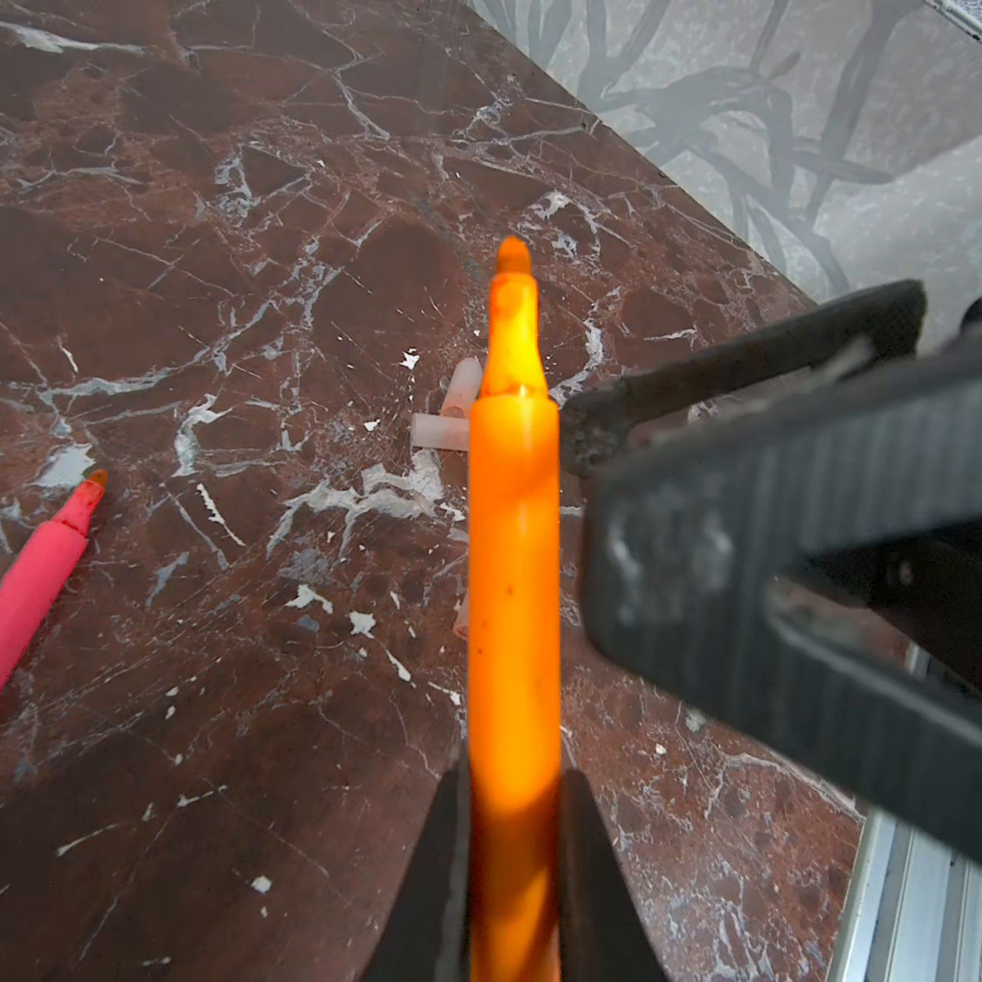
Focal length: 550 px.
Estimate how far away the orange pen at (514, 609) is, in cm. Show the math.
True span ~ 1.4 cm
Edges: (469, 609), (559, 609)
Apparent span = 559 - 469 = 90 px
Distance = focal length * true span / apparent span = 550 * 1.4 / 90 = 8.6 cm
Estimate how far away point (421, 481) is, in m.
0.264
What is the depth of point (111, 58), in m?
0.344
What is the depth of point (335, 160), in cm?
37.2
